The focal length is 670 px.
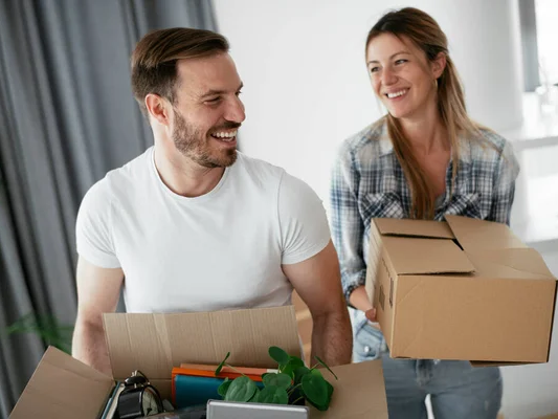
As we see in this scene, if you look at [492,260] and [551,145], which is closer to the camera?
[492,260]

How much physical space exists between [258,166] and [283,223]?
15cm

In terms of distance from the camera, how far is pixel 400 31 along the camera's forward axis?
1.60 metres

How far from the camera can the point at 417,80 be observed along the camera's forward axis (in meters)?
1.60

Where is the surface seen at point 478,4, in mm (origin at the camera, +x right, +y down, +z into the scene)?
(608, -623, 2040)

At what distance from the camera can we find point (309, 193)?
4.76 ft

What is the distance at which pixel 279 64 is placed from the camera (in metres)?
2.74

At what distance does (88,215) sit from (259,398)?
2.11 ft

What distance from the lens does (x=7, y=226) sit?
226cm

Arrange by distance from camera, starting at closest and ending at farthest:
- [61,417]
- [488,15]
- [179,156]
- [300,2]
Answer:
[61,417], [179,156], [488,15], [300,2]

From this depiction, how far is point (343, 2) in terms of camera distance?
2.73m

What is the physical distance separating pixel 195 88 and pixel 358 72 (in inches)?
60.4

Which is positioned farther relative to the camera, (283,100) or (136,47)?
(283,100)

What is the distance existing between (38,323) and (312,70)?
143cm

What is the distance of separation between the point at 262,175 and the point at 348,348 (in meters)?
0.41

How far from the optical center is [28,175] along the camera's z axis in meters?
2.28

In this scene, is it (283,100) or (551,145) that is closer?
(551,145)

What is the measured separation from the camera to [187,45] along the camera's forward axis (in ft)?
4.55

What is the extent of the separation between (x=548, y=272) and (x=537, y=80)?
179 cm

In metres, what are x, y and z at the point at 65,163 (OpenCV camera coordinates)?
(-0.74, -0.16, 2.36)

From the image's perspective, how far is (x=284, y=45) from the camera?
273cm

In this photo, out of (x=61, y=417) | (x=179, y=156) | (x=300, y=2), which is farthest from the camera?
(x=300, y=2)

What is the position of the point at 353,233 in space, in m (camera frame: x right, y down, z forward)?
(0.18, 0.06, 1.65)
